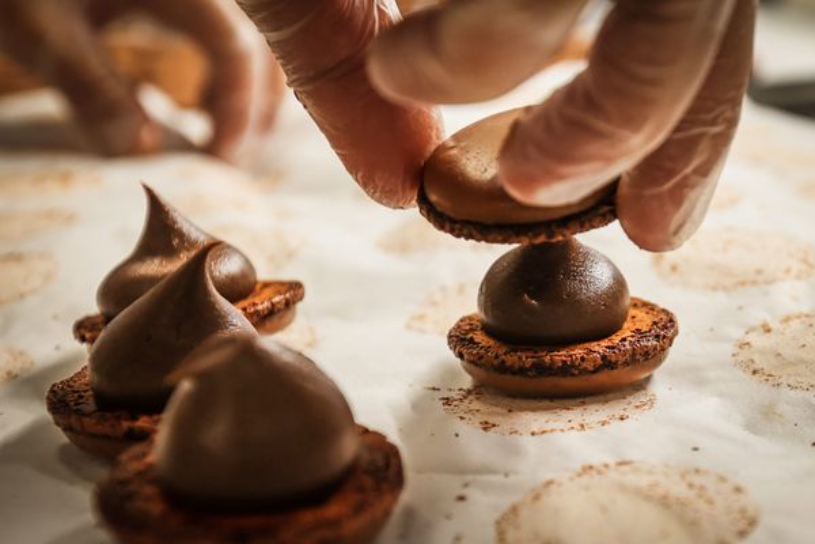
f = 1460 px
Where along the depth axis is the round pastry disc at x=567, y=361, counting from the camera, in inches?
10.5
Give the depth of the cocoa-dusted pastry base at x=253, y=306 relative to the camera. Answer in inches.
11.7
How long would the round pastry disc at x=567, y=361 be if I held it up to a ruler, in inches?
1.5
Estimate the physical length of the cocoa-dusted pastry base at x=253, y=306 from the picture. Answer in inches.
1.9
